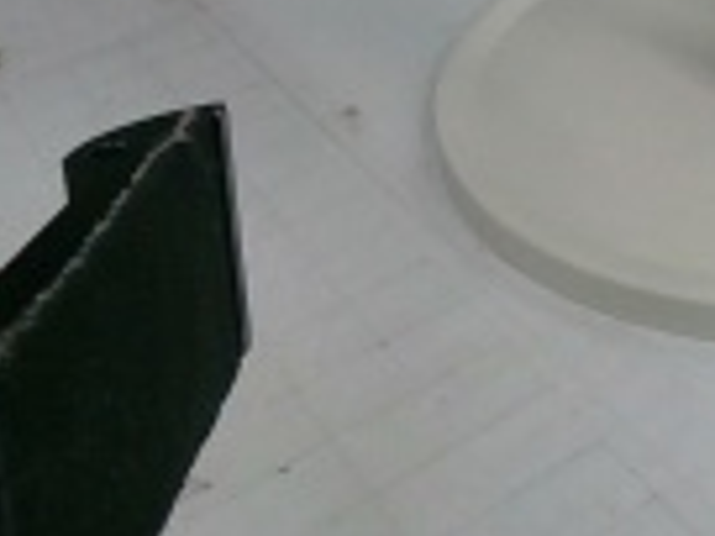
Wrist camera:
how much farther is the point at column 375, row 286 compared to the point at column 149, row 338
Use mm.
214
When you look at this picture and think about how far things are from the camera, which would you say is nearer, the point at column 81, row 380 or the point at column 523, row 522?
point at column 81, row 380
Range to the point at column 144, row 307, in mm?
89
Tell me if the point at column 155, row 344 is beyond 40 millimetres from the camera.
yes
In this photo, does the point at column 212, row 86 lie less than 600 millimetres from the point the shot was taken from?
yes
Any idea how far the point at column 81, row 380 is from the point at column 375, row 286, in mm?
225
